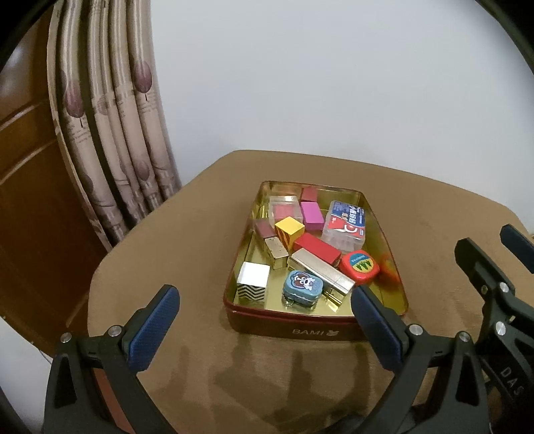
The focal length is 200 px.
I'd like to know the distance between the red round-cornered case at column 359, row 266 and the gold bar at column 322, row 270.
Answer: 4.8 centimetres.
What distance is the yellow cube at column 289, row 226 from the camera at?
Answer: 27.4 centimetres.
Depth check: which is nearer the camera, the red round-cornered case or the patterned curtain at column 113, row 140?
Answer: The red round-cornered case.
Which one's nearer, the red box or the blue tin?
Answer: The blue tin.
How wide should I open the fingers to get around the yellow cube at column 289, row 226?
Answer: 3.5 centimetres.
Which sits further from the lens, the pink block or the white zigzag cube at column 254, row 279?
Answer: The pink block.
